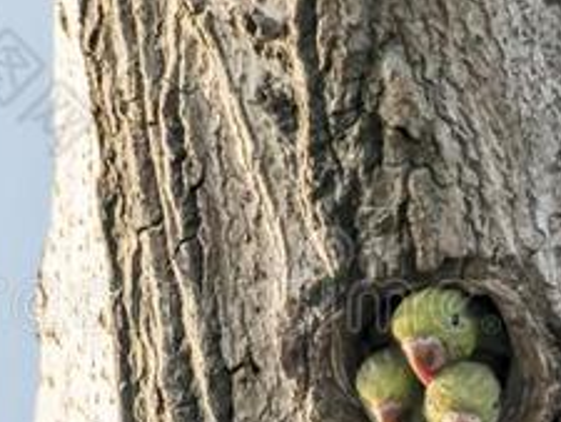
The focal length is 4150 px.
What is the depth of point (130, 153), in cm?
205.7
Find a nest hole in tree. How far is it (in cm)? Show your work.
Location: (512, 373)
Edges: (332, 390), (559, 370)
Size in the image = sqrt((559 - 332)**2 + (390 - 370)**2) = 228 px
Real size ~ 10.6 cm
Distance from the camera = focal length * real size / size in the image = 4150 * 10.6 / 228 = 192.9 cm
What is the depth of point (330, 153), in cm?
192.2
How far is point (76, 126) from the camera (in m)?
2.15
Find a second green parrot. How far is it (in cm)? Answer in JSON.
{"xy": [462, 408], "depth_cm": 190.5}
